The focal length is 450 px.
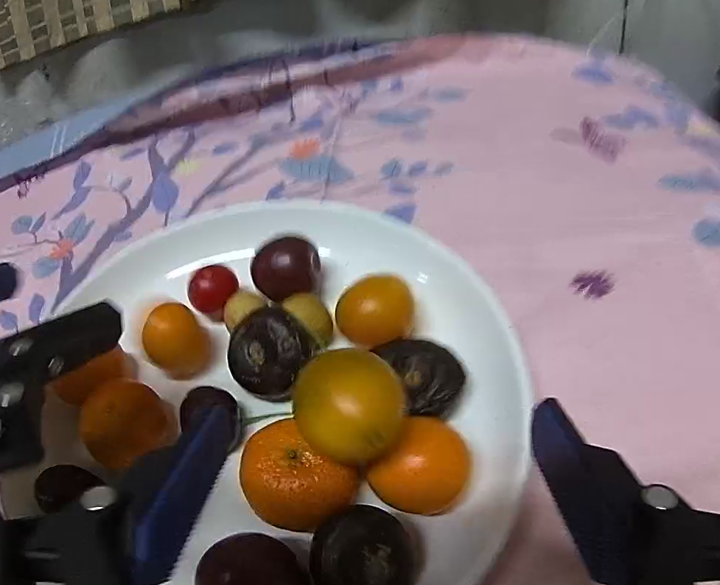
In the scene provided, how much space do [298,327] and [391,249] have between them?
7.4 centimetres

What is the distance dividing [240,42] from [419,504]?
1037 mm

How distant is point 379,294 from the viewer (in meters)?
0.204

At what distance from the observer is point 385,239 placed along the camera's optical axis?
24.7 centimetres

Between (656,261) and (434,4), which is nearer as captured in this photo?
(656,261)

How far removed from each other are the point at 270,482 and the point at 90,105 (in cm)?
123.9

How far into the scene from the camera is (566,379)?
19.9 cm

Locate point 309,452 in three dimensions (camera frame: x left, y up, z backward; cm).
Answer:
(1.8, -5.6, -15.0)

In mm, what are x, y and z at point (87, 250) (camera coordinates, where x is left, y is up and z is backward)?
(218, 32, -315)

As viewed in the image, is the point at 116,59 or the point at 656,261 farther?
the point at 116,59

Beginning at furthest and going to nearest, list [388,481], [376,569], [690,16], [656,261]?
1. [690,16]
2. [656,261]
3. [388,481]
4. [376,569]

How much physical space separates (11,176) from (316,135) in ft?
1.264

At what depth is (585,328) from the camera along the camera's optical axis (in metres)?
0.217

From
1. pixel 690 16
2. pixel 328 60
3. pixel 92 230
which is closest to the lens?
pixel 92 230

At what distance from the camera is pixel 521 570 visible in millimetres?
143

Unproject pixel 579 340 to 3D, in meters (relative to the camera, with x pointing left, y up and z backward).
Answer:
(-0.112, -0.025, -0.213)

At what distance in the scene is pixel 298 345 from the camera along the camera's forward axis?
0.196 metres

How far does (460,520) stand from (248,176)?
299 millimetres

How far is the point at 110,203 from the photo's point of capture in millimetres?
359

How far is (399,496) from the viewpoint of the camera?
0.485 feet

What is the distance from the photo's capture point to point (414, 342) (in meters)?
0.197

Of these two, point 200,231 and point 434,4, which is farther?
point 434,4

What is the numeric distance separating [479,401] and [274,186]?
235mm
